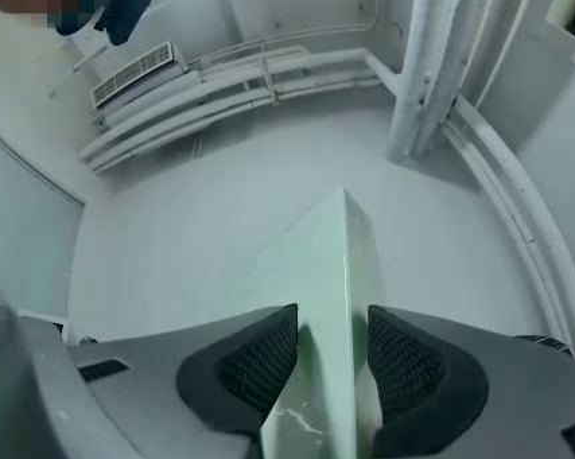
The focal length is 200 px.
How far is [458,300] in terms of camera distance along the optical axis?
0.850 metres

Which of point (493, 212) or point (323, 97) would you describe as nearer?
point (493, 212)

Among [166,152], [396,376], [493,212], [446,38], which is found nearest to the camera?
[396,376]

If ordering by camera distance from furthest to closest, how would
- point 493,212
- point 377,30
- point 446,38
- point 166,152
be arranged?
point 166,152, point 377,30, point 493,212, point 446,38

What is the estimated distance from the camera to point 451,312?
0.843 m

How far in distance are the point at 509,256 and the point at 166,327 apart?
224.5cm

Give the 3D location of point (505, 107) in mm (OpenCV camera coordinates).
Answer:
(1121, -647, 568)

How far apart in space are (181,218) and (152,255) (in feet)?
1.128

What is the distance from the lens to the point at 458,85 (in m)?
0.655

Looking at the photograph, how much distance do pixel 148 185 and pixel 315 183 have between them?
4.998 feet

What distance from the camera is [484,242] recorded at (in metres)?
0.893

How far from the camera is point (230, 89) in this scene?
4.640 feet

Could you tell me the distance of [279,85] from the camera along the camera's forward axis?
1.309 meters

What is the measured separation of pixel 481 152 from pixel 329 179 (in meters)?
0.970

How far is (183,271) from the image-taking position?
133.3cm

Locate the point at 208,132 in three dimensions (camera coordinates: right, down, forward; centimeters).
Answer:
(-78.9, -90.1, 182.3)

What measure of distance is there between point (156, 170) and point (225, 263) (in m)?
1.238

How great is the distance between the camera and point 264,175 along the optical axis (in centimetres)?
145.4

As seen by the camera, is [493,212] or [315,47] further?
[315,47]

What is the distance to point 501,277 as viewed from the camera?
0.793 meters

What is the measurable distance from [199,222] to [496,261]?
197.8 cm

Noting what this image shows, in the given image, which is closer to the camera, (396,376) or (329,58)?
(396,376)

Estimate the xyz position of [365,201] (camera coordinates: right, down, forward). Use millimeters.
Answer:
(487, -176, 1200)
